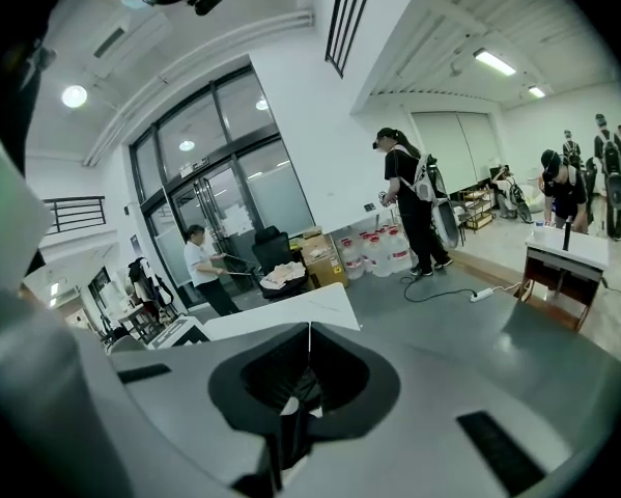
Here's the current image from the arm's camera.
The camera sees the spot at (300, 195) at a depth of 2.64 meters.
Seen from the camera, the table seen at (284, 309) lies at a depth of 0.57 meters.
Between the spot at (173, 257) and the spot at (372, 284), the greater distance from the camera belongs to the spot at (173, 257).
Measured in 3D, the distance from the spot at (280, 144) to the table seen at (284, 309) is 2.79 meters.
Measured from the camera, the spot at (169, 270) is 2.86 meters away.
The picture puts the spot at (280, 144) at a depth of 2.41 meters.
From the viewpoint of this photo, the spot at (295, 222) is 2.75 meters away.
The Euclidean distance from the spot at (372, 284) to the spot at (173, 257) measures 3.90 meters.
